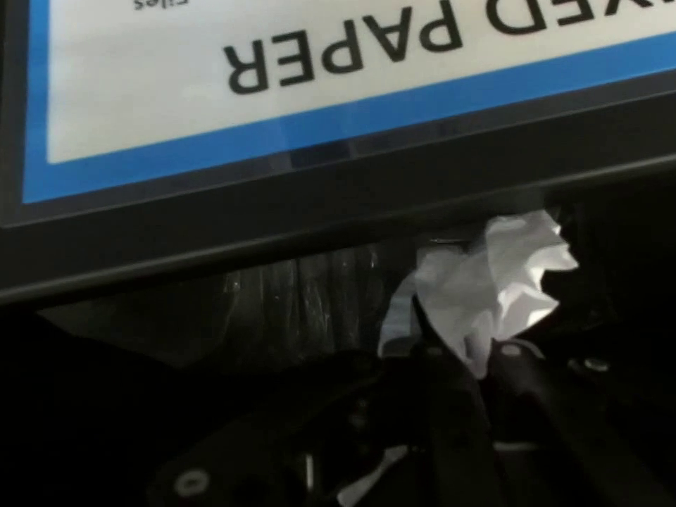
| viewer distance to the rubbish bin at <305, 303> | 50.6 centimeters. |
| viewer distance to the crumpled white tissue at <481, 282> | 14.3 centimeters. |
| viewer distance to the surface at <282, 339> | 49.3 centimeters. |
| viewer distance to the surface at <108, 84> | 15.3 centimeters. |
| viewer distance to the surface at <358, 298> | 50.4 centimeters. |
